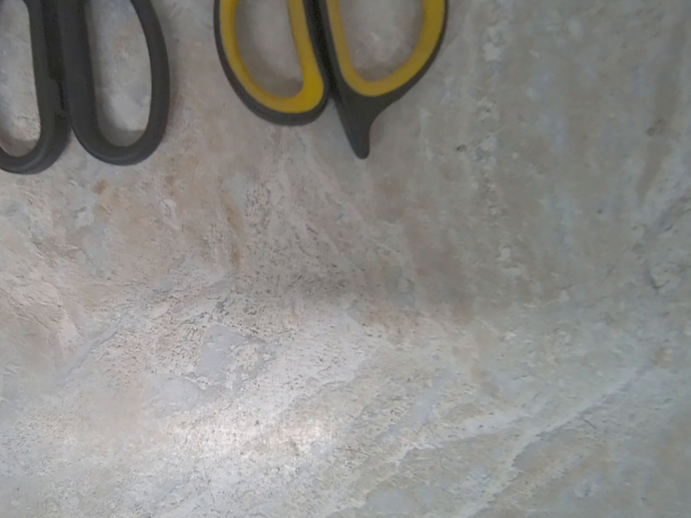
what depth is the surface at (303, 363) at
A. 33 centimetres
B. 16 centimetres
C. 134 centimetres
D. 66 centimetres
B
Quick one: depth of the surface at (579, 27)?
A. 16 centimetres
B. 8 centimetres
A
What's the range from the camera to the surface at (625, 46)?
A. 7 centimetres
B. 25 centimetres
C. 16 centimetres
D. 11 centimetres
C
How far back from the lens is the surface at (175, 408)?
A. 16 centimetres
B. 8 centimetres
A
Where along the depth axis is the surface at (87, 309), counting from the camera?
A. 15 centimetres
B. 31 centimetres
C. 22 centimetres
A
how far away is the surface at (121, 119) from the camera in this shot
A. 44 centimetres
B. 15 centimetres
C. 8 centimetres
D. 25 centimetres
B
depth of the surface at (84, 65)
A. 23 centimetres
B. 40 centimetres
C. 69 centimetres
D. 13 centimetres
D
